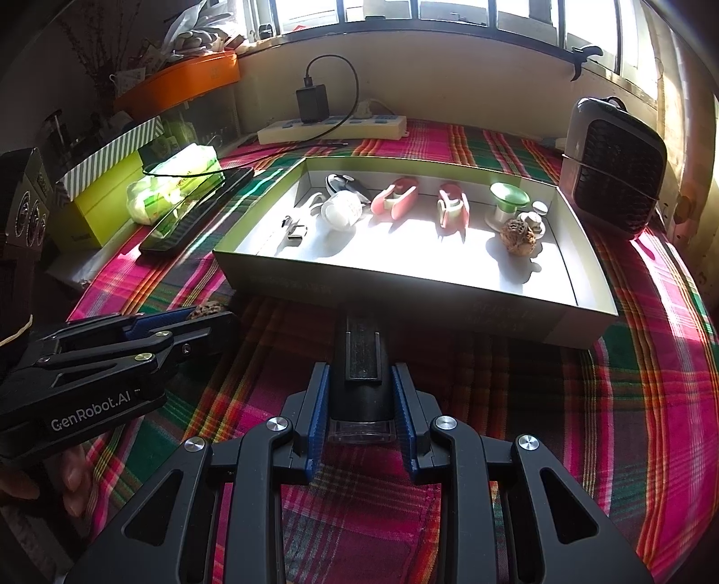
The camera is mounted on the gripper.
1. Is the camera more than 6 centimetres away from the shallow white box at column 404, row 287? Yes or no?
yes
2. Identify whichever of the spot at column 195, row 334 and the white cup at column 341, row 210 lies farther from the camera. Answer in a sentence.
The white cup at column 341, row 210 lies farther out.
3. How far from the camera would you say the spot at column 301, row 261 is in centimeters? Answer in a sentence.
Its depth is about 13.8 centimetres.
